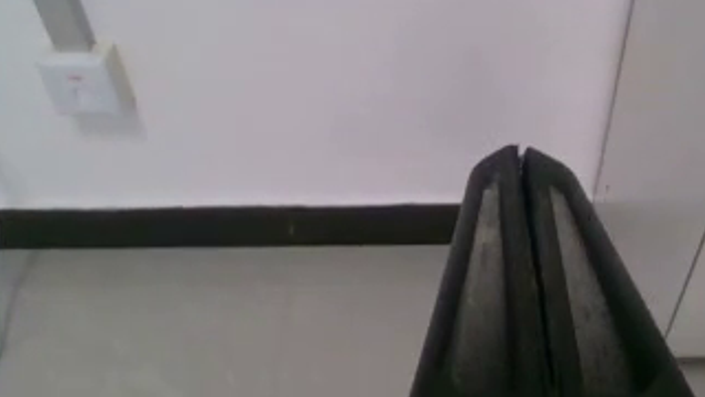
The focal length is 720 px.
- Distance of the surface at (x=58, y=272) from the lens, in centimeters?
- 104.7 centimeters
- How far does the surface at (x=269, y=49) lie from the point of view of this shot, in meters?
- 0.833 meters
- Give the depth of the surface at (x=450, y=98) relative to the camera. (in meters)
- 0.860 meters
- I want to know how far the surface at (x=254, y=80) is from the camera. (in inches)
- 34.0 inches
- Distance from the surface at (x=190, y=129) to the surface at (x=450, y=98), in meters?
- 0.321 meters
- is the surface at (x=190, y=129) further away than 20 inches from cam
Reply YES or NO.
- YES
